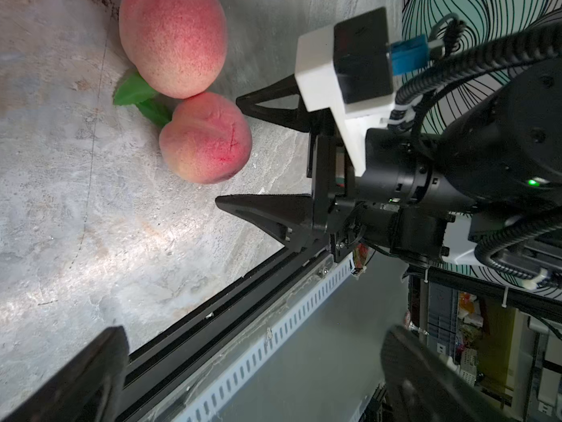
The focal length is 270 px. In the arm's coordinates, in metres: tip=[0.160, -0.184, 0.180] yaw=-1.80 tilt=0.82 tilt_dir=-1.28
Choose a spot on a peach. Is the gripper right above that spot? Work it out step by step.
Peach: pixel (207, 136)
Spot straight below the gripper: (106, 234)
Error right in the image ≈ 0.055 m
Error up in the image ≈ 0.073 m
Image right, in the arm's axes = (cos(yaw), sin(yaw)) = (cos(-1.80), sin(-1.80)) = (-0.227, -0.974)
Image up, in the arm's axes = (-sin(yaw), cos(yaw)) = (0.974, -0.227)
Move = error right · image right + error up · image up = 0.055 · (-0.227, -0.974) + 0.073 · (0.974, -0.227) = (0.059, -0.070) m
Target = tip + move = (0.160, -0.184) + (0.059, -0.070) = (0.219, -0.254) m
Distance to move = √(0.059² + (-0.070)²) = 0.092 m
Lined up (within 0.02 m)? 0.092 ≥ 0.02, so no
